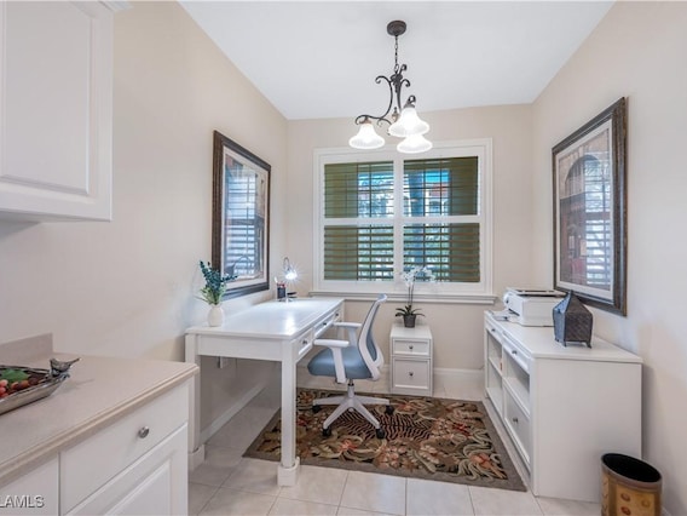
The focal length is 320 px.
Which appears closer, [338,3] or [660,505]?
[660,505]

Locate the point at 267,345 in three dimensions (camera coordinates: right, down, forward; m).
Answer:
(-0.41, 0.48, 1.76)

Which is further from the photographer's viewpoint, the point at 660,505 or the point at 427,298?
the point at 427,298

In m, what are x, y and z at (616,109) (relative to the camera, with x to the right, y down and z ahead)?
(1.56, -0.84, 1.80)

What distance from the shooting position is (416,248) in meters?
3.31

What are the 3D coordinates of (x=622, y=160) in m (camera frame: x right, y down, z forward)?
(1.56, -0.54, 1.77)

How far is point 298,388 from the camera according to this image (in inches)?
120

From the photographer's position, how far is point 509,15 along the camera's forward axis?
1.93 m

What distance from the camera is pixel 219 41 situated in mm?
2194

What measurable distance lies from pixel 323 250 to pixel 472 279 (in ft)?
5.17

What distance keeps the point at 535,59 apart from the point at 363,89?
1.33 metres

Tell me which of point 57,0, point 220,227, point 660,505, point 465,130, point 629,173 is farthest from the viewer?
point 465,130

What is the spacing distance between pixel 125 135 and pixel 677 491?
300 cm

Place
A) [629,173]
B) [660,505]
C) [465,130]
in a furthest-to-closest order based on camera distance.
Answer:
1. [465,130]
2. [629,173]
3. [660,505]

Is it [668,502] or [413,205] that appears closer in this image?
[668,502]

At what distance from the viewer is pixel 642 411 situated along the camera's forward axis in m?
1.62

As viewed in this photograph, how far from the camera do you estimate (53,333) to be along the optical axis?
4.02ft

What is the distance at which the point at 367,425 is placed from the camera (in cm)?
234

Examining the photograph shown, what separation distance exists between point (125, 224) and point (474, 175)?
9.71 feet

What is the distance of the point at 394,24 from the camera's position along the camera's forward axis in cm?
198

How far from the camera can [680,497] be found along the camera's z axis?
139 centimetres

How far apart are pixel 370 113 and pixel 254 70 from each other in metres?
1.20

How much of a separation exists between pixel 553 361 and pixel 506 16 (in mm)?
2033
